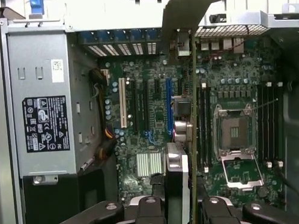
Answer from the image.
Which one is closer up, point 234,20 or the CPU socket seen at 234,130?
That's point 234,20.
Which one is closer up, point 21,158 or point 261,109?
That's point 21,158.
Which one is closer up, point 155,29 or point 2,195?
That's point 155,29.
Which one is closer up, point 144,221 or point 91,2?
That's point 144,221.
